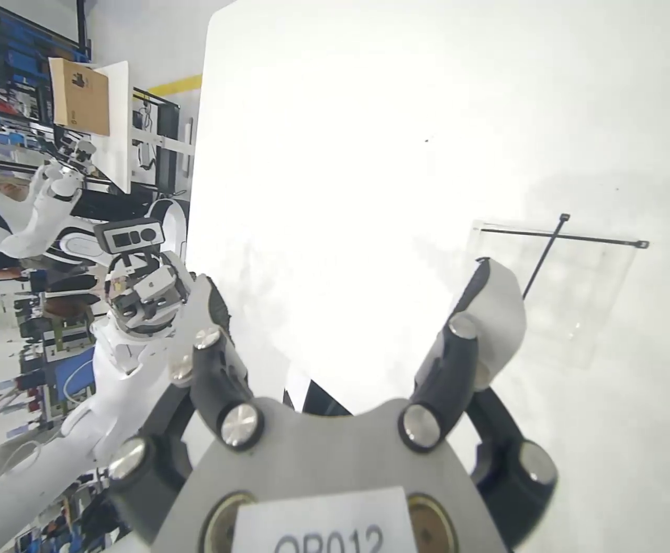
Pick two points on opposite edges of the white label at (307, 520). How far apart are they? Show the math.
Actual size: about 3.3 cm
Opposite edges: (236, 520), (409, 520)
Size in pixels = 409 - 236 = 173 px
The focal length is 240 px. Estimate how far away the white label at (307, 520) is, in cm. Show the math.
Distance from the camera = focal length * actual size / size in pixels = 240 * 3.3 / 173 = 4.6 cm
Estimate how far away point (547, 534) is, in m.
0.208
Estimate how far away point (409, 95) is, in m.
0.262
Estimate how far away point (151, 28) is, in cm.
215.6
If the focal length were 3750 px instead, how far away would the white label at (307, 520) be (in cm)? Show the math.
Distance from the camera = focal length * actual size / size in pixels = 3750 * 3.3 / 173 = 71.5 cm
